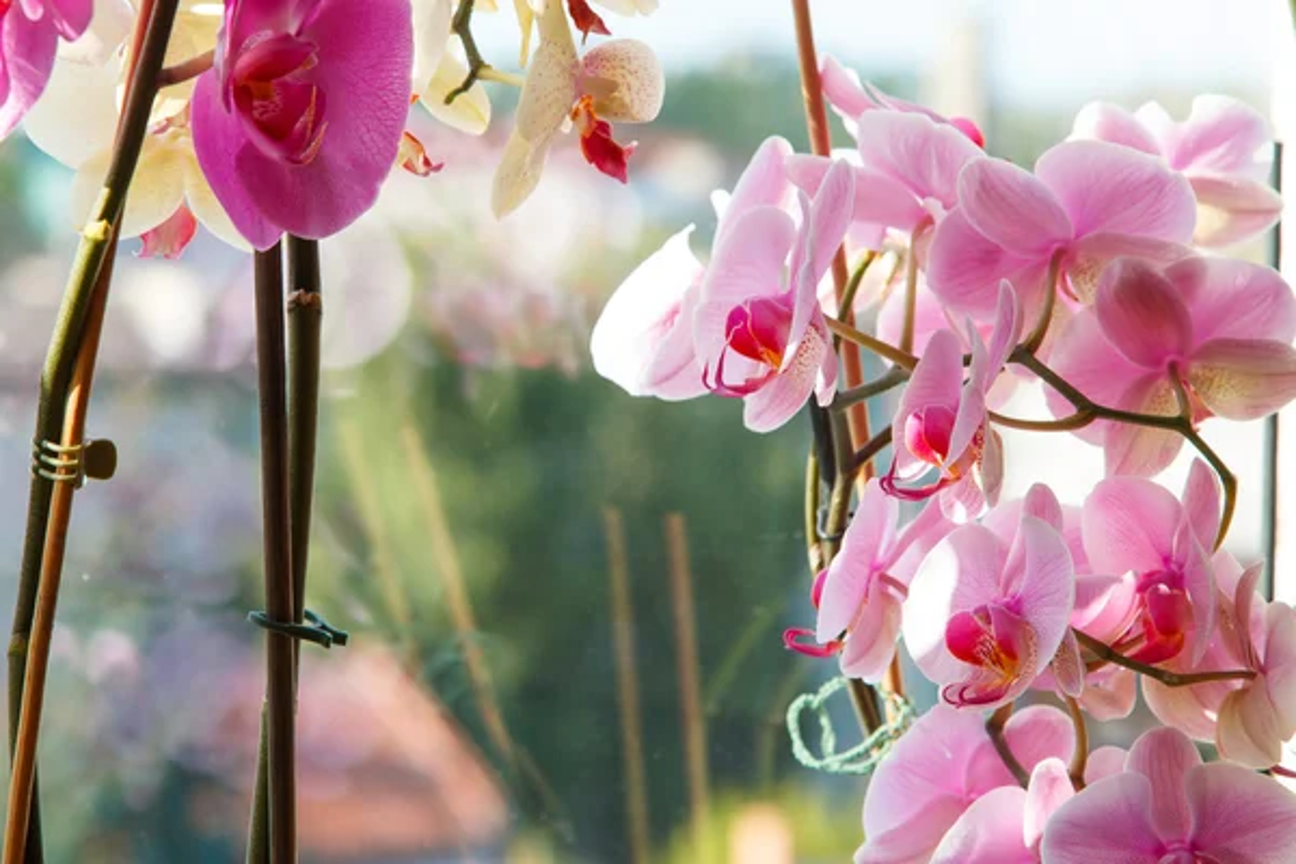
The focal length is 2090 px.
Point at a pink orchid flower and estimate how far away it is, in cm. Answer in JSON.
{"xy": [772, 305], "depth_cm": 58.0}
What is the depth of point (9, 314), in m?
1.075
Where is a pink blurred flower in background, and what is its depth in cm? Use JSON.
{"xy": [1202, 158], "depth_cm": 72.3}
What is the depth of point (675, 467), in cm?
118.0
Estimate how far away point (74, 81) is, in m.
0.591
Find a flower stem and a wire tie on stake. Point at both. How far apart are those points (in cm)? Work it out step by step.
Flower stem: at (1154, 670), depth ~ 61.4 cm
Wire tie on stake: at (828, 735), depth ~ 79.7 cm
Offset in the image plane ~ 9.2 cm
Depth offset = 79.7 - 61.4 = 18.3 cm
Straight-line distance = sqrt(offset in the image plane**2 + depth offset**2) = sqrt(9.2**2 + 18.3**2) = 20.5 cm
